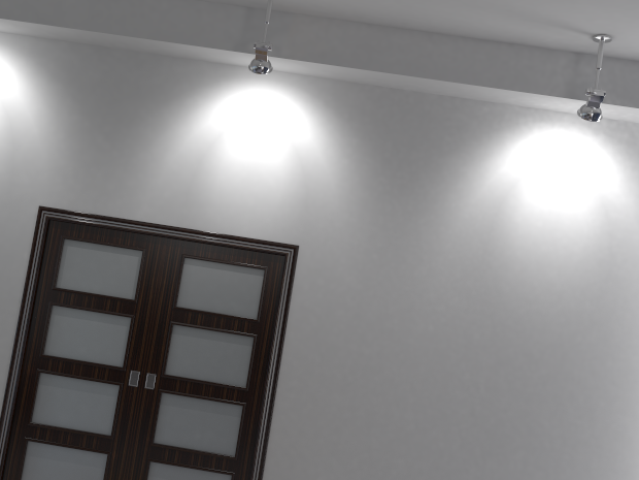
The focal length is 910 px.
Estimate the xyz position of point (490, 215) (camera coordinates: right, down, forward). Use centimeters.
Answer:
(111, -16, 606)

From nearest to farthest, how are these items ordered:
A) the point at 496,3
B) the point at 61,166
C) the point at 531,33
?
1. the point at 496,3
2. the point at 531,33
3. the point at 61,166

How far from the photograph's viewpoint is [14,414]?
5888 millimetres

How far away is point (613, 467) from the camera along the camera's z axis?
231 inches

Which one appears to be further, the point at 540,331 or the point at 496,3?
the point at 540,331

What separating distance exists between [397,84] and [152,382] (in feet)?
8.31

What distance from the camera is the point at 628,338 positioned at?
19.6 feet

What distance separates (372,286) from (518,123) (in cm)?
145

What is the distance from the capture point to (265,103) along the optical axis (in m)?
6.14

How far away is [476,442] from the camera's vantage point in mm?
5886

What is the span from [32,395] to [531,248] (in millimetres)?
3407

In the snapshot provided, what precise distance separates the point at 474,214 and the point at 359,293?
0.92 meters

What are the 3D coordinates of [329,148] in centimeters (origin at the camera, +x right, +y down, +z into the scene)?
(6, -61, 611)

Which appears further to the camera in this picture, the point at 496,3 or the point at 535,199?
the point at 535,199

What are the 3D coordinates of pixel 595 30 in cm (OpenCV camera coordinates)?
(161, -123, 549)

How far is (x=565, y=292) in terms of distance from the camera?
601 centimetres

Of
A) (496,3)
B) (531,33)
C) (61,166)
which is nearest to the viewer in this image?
(496,3)

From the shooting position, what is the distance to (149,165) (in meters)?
6.08

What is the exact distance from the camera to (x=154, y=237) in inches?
238

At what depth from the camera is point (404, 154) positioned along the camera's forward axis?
20.0ft

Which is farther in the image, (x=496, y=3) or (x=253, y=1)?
(x=253, y=1)

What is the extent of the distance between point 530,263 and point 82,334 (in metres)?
2.97

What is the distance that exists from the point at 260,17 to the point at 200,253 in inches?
62.2
